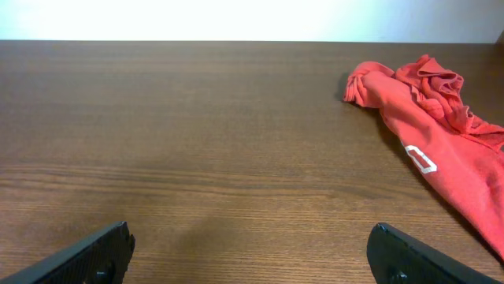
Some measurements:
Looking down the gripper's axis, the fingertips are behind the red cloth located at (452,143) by 19 cm.
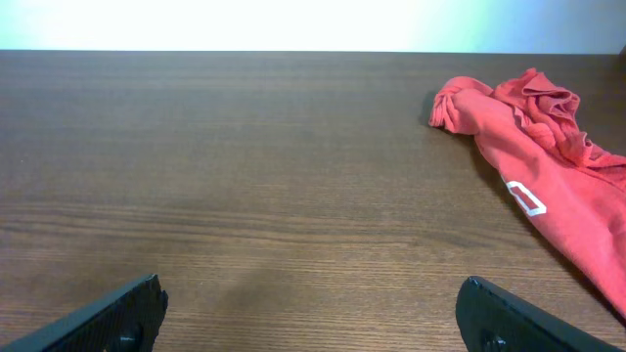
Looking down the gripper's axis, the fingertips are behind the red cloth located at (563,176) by 19 cm.
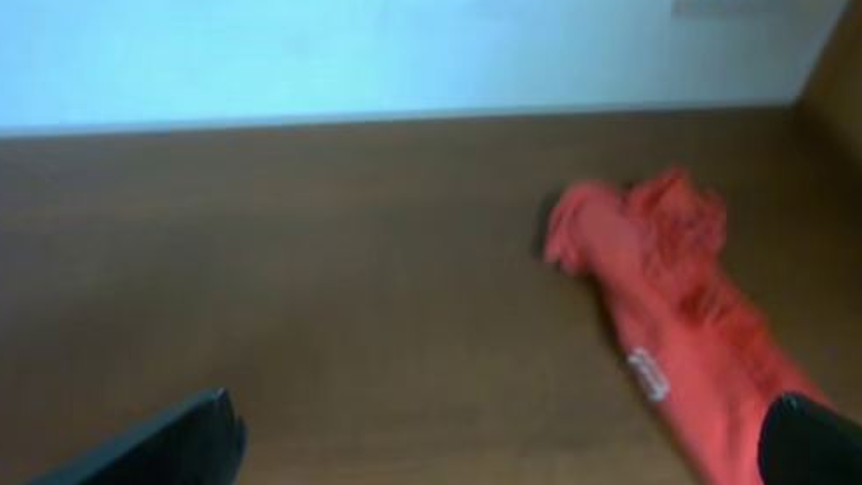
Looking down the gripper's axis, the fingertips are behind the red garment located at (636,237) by 39 cm.
